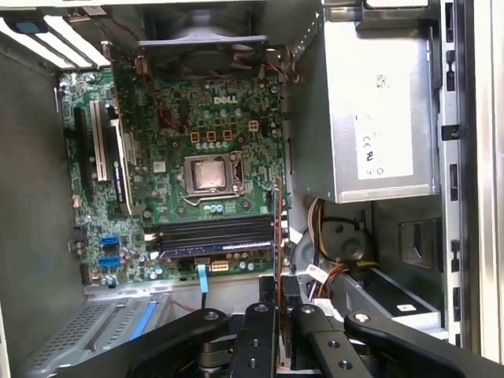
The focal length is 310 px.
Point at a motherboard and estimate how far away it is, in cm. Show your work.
Location: (176, 163)
Edge pixels: (70, 173), (283, 160)
Apparent size = √((283 - 70)² + (173 - 160)²) = 213 px
True size ≈ 24.2 cm
Depth = focal length · true size / apparent size = 310 · 24.2 / 213 = 35.2 cm
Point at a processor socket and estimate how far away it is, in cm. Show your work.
Location: (210, 175)
Edge pixels: (184, 176), (243, 172)
Apparent size = √((243 - 184)² + (176 - 172)²) = 59 px
True size ≈ 6.7 cm
Depth = focal length · true size / apparent size = 310 · 6.7 / 59 = 35.2 cm
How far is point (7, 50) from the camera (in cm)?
26.8
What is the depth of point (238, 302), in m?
0.391
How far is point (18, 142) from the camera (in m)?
0.273
